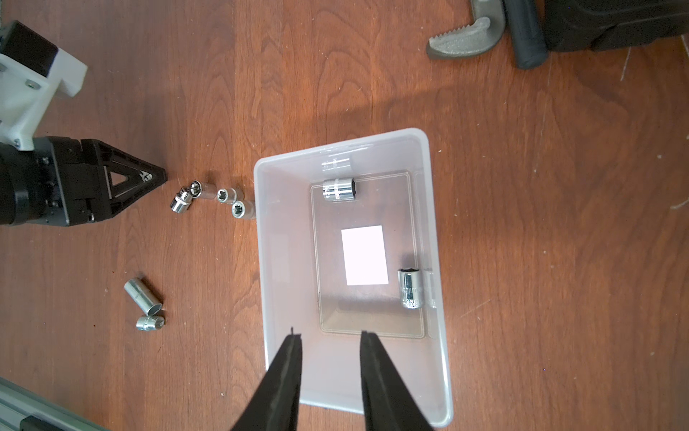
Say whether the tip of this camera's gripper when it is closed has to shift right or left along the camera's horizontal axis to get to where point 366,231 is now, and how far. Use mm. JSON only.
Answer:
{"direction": "right", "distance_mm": 28}

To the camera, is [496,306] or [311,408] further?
[311,408]

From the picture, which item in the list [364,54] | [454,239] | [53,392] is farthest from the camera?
[53,392]

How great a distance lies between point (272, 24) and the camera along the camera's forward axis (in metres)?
0.24

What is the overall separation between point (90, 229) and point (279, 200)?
0.34m

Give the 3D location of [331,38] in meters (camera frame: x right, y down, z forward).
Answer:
(-0.001, -0.148, 0.223)

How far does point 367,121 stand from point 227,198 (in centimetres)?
14.7

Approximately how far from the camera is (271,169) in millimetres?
167

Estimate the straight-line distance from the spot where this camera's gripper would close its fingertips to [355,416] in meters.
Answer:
0.16

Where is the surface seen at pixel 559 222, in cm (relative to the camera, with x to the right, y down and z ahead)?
(15.7, 0.7, 16.7)

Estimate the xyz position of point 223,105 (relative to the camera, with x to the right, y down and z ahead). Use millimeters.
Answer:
(-117, -107, 260)

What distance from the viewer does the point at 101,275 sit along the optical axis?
12.71 inches

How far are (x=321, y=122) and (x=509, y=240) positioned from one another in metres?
0.18

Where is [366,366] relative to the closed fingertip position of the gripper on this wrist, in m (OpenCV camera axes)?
(0.010, -0.004, -0.017)

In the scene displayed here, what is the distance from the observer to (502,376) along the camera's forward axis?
176 mm

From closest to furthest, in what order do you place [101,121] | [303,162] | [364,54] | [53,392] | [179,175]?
[303,162], [364,54], [179,175], [101,121], [53,392]

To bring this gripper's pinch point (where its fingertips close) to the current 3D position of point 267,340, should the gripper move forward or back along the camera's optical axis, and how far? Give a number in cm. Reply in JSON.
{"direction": "forward", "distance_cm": 6.1}

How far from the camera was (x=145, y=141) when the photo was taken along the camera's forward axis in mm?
298

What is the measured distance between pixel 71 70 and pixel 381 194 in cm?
31.8

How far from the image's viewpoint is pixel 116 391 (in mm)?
310

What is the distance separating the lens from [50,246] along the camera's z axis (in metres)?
0.37

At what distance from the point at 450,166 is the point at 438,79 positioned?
0.07 meters

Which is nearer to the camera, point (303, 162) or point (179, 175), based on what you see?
point (303, 162)

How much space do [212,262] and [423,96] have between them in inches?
10.01

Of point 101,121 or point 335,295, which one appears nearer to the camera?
point 335,295

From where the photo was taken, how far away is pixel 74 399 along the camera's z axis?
1.114ft

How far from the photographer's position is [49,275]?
36.4 cm
